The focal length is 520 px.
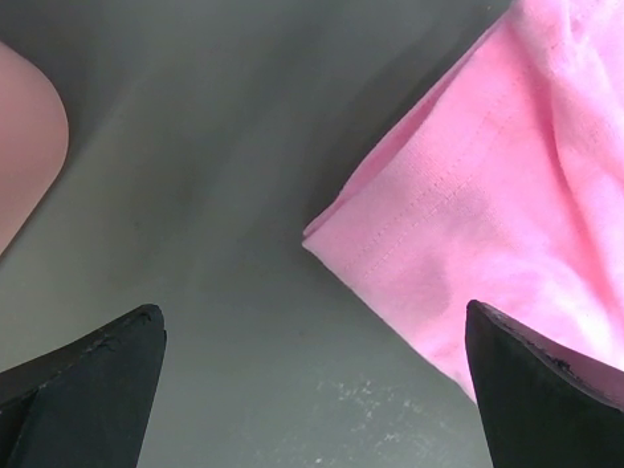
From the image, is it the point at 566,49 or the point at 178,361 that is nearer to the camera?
the point at 566,49

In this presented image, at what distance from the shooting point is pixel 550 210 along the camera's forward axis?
162 mm

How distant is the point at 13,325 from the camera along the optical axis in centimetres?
16.9

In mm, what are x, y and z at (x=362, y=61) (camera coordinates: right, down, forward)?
(17, -57, 172)

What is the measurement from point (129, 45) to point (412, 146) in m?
0.094

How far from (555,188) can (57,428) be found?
0.486ft

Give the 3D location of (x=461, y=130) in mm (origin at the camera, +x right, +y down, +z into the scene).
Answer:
(44, -30, 152)

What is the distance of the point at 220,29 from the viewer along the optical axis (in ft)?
0.546

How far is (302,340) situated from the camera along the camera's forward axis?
18.0cm

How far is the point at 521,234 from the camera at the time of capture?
6.42 inches

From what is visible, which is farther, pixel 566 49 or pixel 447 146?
pixel 447 146

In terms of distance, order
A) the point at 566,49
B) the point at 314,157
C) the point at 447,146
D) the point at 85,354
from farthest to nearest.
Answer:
1. the point at 314,157
2. the point at 447,146
3. the point at 566,49
4. the point at 85,354

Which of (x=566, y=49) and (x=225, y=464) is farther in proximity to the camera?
(x=225, y=464)

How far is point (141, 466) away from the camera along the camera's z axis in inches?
7.06

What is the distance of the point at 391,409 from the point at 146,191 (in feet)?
0.378

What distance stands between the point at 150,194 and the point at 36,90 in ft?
0.154

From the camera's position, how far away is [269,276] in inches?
6.95

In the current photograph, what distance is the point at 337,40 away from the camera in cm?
17.1

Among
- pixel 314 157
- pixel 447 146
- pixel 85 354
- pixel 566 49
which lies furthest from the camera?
pixel 314 157

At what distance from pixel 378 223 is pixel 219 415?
88mm

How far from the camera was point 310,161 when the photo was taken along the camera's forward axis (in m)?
0.174

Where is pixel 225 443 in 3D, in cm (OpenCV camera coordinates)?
(-3.1, 7.5, 18.2)

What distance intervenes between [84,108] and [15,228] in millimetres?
43
